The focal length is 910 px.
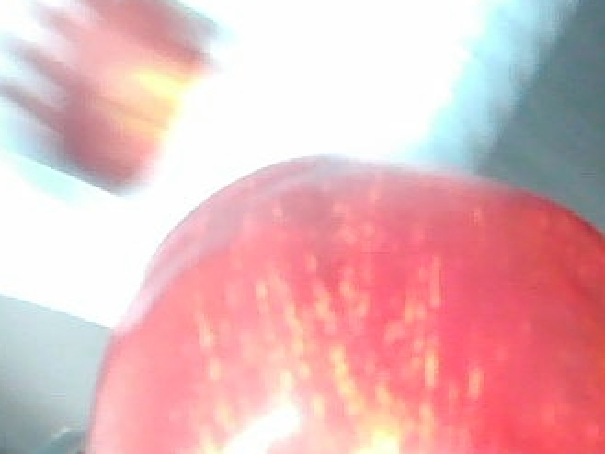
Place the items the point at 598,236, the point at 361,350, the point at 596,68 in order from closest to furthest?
the point at 361,350 → the point at 598,236 → the point at 596,68

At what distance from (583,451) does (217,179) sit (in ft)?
0.774

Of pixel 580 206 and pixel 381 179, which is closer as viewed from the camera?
pixel 381 179

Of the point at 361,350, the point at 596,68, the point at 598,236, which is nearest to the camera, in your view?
the point at 361,350

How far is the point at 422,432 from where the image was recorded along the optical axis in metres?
0.084

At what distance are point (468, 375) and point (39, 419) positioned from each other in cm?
31.9

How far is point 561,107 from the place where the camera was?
0.970ft

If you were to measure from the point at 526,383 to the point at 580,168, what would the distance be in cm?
22.7

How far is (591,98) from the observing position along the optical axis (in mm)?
293

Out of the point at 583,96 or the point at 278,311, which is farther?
the point at 583,96

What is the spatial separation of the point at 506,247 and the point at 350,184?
20mm

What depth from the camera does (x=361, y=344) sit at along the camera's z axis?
90mm

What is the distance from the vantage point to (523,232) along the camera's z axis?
0.333 ft

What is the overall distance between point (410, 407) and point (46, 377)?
1.001 feet

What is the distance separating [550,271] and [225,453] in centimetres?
4.0

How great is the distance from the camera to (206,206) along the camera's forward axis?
120 millimetres

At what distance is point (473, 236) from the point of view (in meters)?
0.099

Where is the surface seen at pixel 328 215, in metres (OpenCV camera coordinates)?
(0.003, -0.001, 0.103)

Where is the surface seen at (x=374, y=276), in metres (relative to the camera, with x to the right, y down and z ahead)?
(0.008, 0.005, 0.095)

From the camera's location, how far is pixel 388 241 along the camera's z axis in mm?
99

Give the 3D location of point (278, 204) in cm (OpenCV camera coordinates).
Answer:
(-0.3, -0.3, 10.7)

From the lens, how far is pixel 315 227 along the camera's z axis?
4.00 inches
